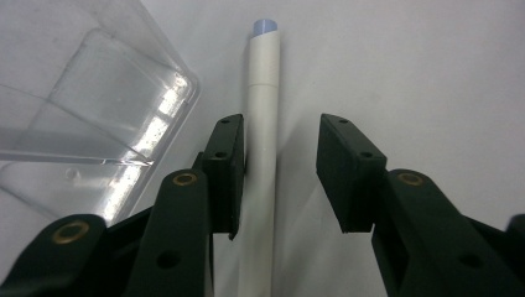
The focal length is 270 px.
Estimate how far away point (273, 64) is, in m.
0.109
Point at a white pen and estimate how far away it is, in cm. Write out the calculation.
Pixel: (255, 236)
Edges: (247, 158), (275, 159)
Span in pixels = √((275 − 247)² + (159 − 158)²) = 28 px
True span ≈ 1.1 cm
Depth = focal length × true span / span in pixels = 270 × 1.1 / 28 = 10.6 cm
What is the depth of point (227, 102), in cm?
12.1
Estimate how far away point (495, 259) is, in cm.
4.9
